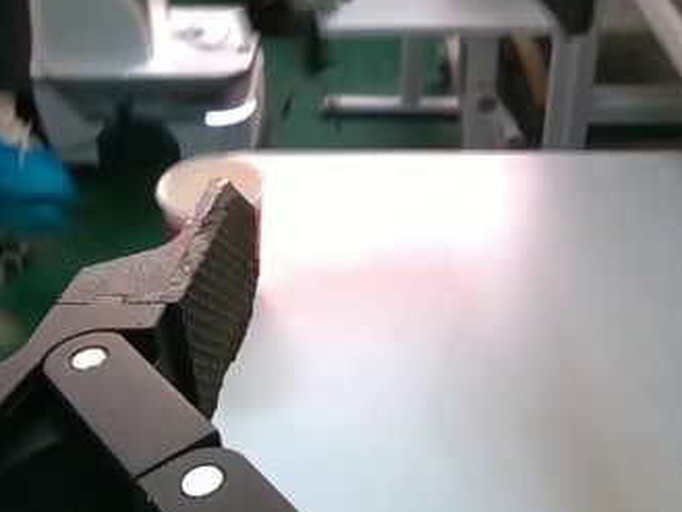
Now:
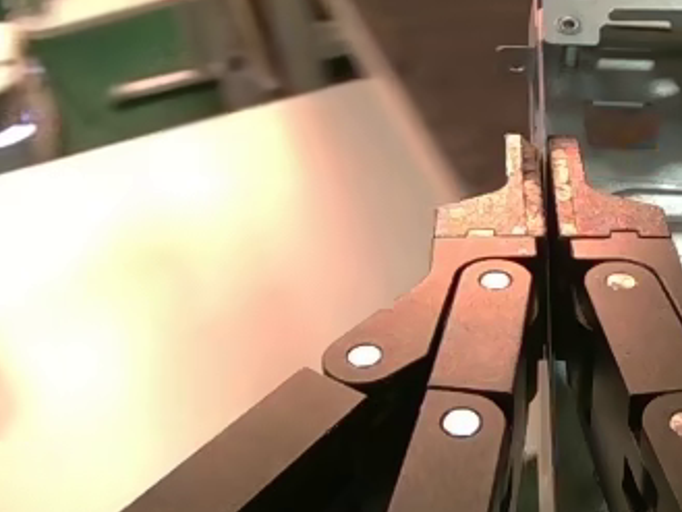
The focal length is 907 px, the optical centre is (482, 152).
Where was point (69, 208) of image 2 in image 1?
[366, 202]
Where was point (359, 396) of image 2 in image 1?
on the gripper
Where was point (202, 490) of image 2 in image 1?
on the gripper
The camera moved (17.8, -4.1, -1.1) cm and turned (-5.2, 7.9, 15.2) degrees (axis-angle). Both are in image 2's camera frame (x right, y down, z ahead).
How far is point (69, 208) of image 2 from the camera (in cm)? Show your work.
In image 1: (366, 202)
Lens distortion: small
With the camera's turn undone = (366, 202) rotated by (5.2, -7.9, -15.2) degrees = (244, 167)
Disparity in x = 244 − 69 = 175 px
Pixels from centre = 244 − 482 = -238 px
Depth = (focal length × move right − pixels from centre × move ahead) ÷ disparity = (907 × 17.8 − (-238) × (-1.1)) ÷ 175 = (16144.6 − 261.8) ÷ 175 = 15882.8 ÷ 175 = 90.8 cm
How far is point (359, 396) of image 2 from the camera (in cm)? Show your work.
In image 1: it moves with the camera, so can't triangulate
Depth ≈ 9.3 cm
